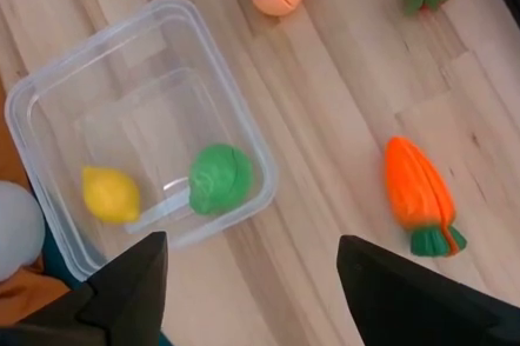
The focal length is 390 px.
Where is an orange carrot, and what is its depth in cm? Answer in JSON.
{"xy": [420, 197], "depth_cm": 27.1}
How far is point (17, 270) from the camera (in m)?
0.339
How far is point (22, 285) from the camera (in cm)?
34.5
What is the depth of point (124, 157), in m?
0.349
